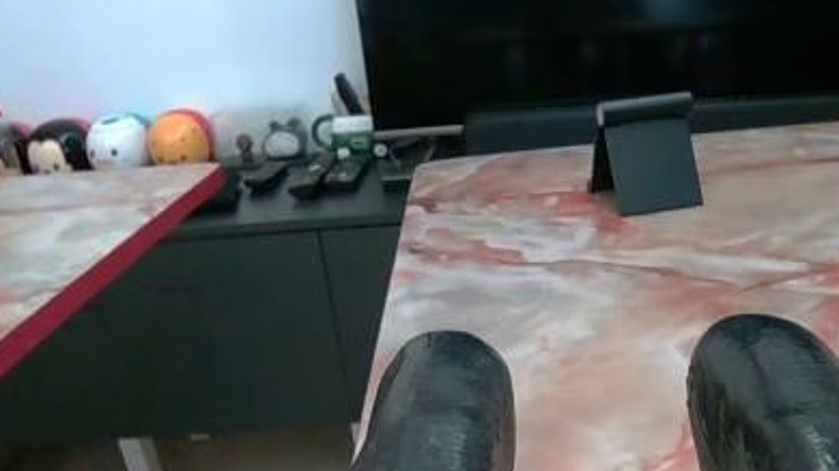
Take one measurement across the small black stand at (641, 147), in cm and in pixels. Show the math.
Physical size ≈ 8.2 cm
Edge pixels: (636, 100), (648, 211)
Size in the image = √((648 - 636)² + (211 - 100)²) = 112 px
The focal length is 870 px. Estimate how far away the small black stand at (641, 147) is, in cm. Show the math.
Distance from the camera = focal length × physical size / size in the image = 870 × 8.2 / 112 = 63.7 cm
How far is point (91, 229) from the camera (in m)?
0.713
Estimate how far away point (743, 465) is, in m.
0.080
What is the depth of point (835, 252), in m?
0.537
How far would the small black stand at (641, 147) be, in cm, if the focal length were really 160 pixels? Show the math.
Distance from the camera = focal length × physical size / size in the image = 160 × 8.2 / 112 = 11.7 cm
